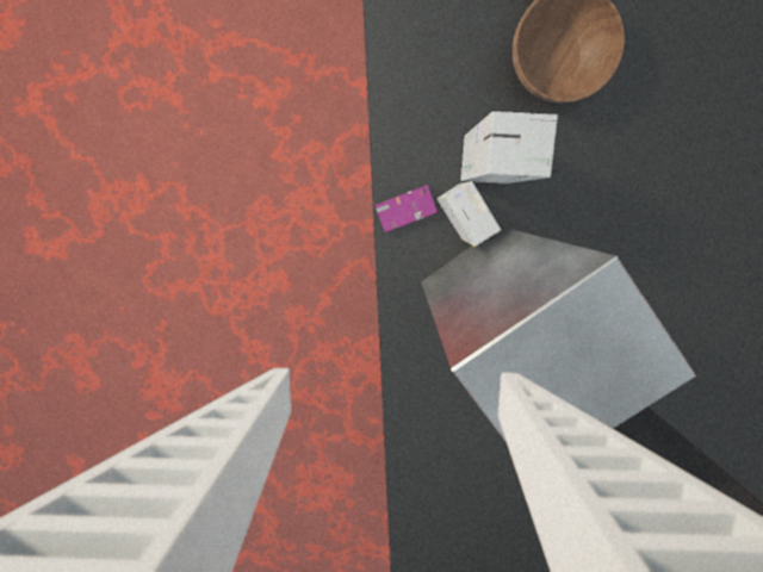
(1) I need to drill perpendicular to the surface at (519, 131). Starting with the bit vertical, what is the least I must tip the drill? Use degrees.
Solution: 0°
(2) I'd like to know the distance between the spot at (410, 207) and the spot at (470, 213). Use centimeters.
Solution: 8.4 centimetres
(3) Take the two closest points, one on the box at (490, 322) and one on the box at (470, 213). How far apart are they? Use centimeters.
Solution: 1.0 centimetres
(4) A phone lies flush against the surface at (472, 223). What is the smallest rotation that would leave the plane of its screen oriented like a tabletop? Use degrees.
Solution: 0°
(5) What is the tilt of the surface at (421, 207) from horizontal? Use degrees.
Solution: 0°
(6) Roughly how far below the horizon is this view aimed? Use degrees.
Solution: 79°
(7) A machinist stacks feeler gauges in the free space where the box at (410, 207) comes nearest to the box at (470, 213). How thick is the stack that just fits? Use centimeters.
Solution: 0.5 centimetres
